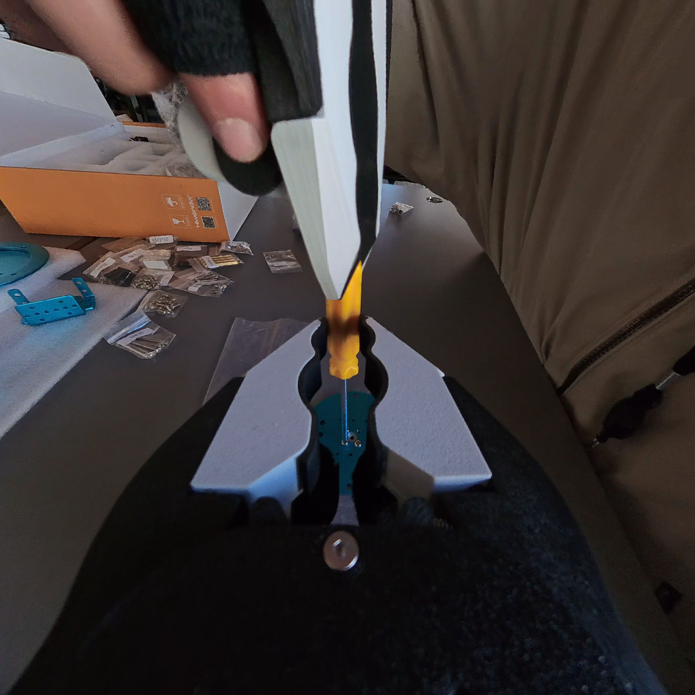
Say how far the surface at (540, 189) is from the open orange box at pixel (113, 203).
approximately 510mm

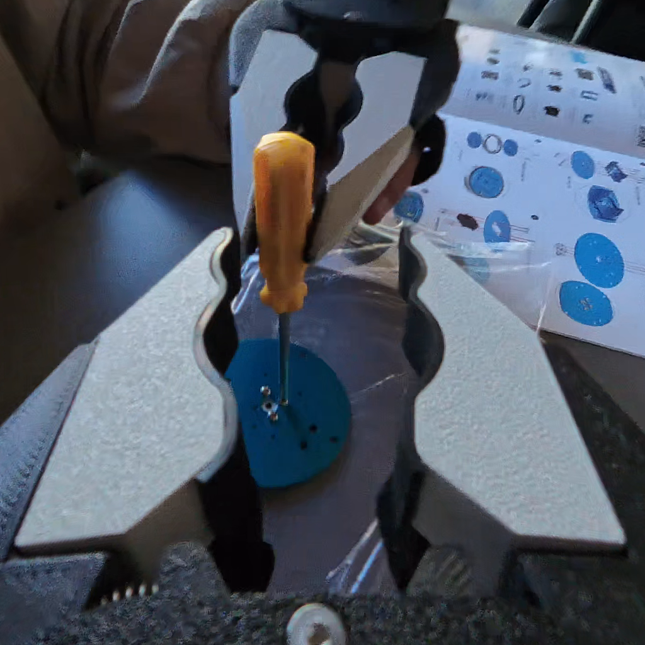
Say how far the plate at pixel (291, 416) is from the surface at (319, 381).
approximately 24mm

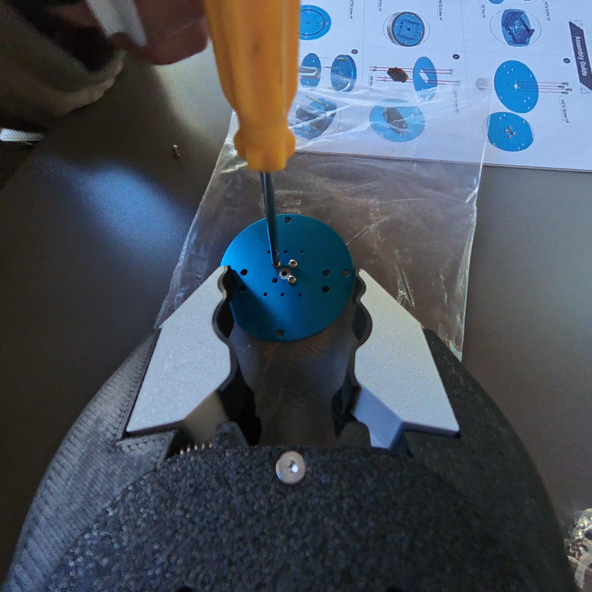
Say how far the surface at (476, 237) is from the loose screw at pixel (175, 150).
approximately 209mm

